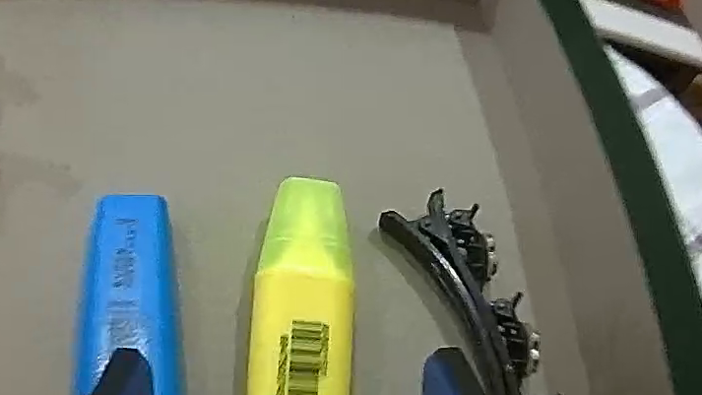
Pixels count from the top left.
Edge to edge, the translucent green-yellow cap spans 0.02 metres.
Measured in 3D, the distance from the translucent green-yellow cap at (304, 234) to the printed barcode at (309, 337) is 0.03 metres.
